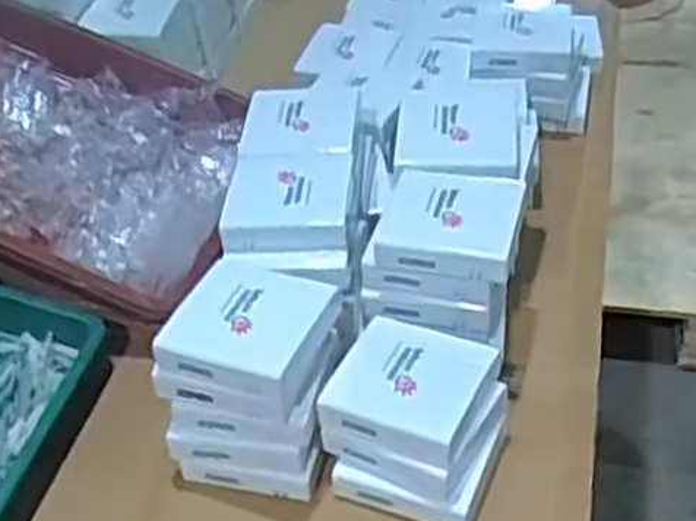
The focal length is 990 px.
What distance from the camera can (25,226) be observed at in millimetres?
743

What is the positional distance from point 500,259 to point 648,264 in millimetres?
1145

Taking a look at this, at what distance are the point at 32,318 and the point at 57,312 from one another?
19 millimetres

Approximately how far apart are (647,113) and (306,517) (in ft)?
5.253

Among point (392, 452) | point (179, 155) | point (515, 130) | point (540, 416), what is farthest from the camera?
point (179, 155)

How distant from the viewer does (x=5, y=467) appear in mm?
621

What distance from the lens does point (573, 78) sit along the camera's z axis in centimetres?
85.0

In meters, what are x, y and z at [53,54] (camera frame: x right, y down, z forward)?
(-0.261, -0.182, 0.863)

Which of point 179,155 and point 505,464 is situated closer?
point 505,464

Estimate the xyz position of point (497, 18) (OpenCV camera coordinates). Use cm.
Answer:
(13.3, -21.6, 88.4)

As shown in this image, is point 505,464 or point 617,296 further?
point 617,296

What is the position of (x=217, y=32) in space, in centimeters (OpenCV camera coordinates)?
(-13.0, -22.6, 97.3)

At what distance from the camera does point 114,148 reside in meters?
0.802

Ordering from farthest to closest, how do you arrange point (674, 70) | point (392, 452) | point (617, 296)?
point (674, 70) > point (617, 296) > point (392, 452)

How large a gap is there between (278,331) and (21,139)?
1.112 feet

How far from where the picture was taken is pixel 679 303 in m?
1.621

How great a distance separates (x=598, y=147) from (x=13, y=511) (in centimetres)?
58.7

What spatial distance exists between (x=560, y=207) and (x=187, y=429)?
0.371 m

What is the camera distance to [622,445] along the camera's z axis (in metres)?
1.497

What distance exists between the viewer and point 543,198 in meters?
0.798

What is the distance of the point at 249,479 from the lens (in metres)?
0.607

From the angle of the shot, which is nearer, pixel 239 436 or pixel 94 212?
pixel 239 436

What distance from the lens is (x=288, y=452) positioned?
589mm
